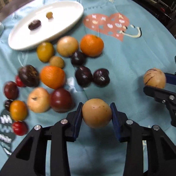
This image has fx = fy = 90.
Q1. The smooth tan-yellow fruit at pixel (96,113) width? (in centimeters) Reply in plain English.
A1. The width across the smooth tan-yellow fruit at pixel (96,113) works out to 3.3 centimeters.

